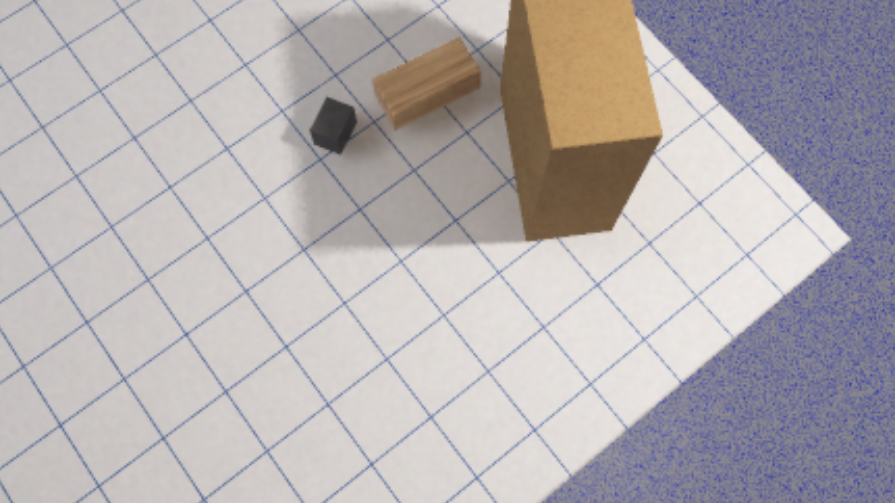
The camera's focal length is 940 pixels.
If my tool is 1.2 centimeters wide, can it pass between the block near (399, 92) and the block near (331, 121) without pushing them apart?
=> yes
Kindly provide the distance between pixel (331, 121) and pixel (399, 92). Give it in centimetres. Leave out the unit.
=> 5.8
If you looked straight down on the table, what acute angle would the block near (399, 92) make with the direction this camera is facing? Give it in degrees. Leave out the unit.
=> 61
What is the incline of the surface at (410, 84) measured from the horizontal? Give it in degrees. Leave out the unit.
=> 0
